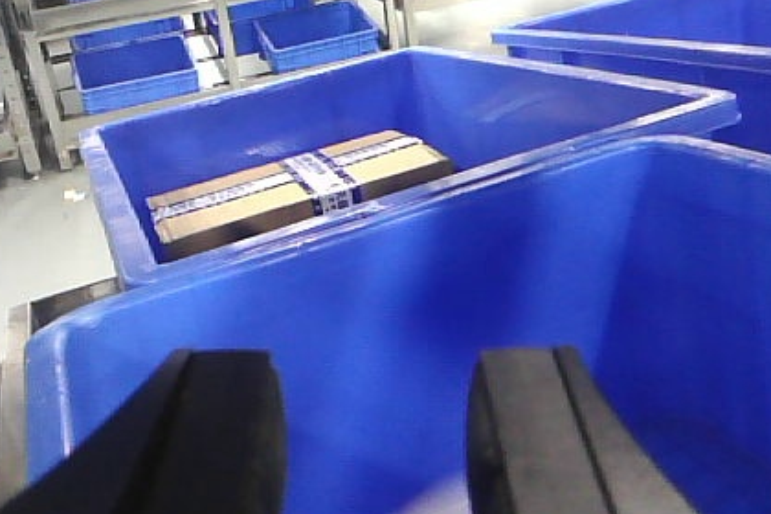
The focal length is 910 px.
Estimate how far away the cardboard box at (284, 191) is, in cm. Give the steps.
True span ≈ 25.9 cm
Opposite edges: (156, 230), (431, 148)
Span in the image = √((431 - 156)² + (230 - 148)²) = 287 px
Distance = focal length × true span / span in the image = 910 × 25.9 / 287 = 82.1 cm
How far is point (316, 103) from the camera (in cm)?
92.0
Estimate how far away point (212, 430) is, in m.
0.095
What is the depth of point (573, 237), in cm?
48.7
